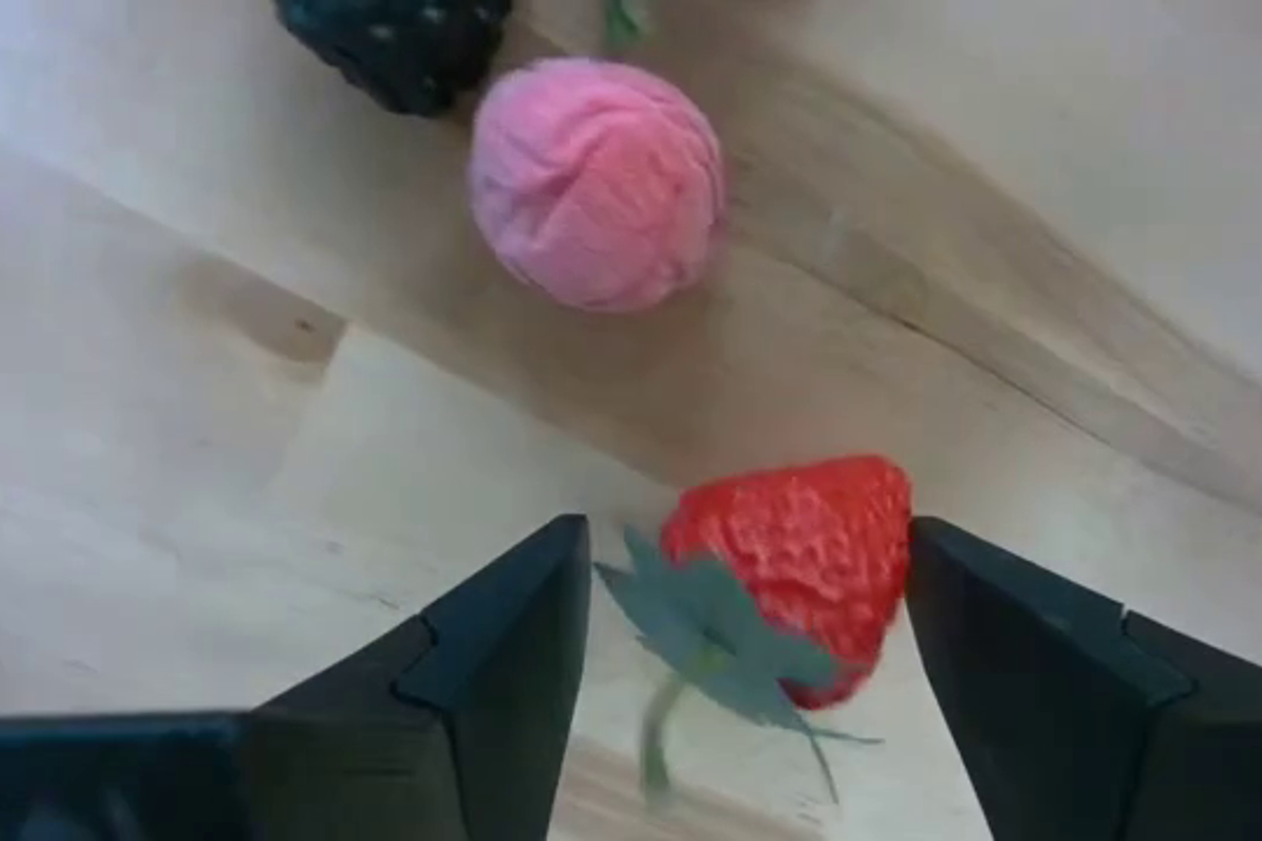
> If a divider were set up midway between the strawberry at pixel [795, 573] and the pink raspberry, which compartment would the strawberry at pixel [795, 573] end up in, from the camera's view: right or left?
(A) right
(B) left
A
> If a divider is placed between the blackberry and the pink raspberry, on which side of it in the image does the blackberry end up, left or right?
(A) left
(B) right
A
> Suppose the blackberry was accidentally set down in the strawberry at pixel [795, 573]'s spot. To return it, should it go left or right in this view?
(A) right
(B) left
B
